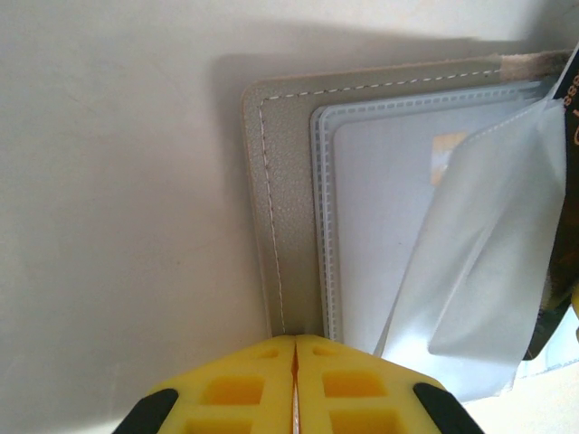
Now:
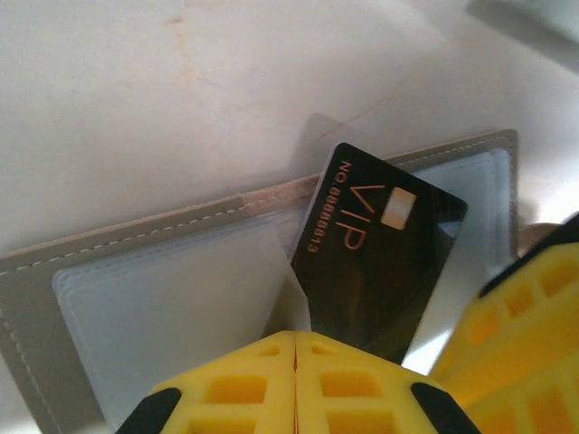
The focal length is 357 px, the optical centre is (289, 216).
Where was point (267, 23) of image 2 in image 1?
out of view
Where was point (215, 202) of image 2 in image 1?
[473, 60]
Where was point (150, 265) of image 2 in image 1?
[400, 119]
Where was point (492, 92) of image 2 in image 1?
out of view
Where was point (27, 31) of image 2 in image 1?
out of view
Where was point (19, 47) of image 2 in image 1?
out of view
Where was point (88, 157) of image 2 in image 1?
out of view
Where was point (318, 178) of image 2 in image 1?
[571, 52]
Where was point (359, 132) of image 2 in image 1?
out of view
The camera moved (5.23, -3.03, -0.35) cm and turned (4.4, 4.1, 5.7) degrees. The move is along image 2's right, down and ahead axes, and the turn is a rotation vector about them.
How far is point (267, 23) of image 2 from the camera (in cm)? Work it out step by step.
Match in image 1: out of view, so can't triangulate
Depth: about 8.6 cm
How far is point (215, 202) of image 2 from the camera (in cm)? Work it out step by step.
Match in image 1: (473, 60)
Lens distortion: small
Without the rotation = (473, 60) rotated by (-4.4, -4.1, -5.7) degrees = (423, 81)
Shift in x = 423 - 215 = 208 px
Pixels from centre = 423 - 289 = 134 px
Depth = (focal length * move right - pixels from centre * move ahead) / shift = (357 * 5.23 - 134 * (-0.35)) / 208 = (1867.11 - (-46.9)) / 208 = 1914.01 / 208 = 9.2 cm
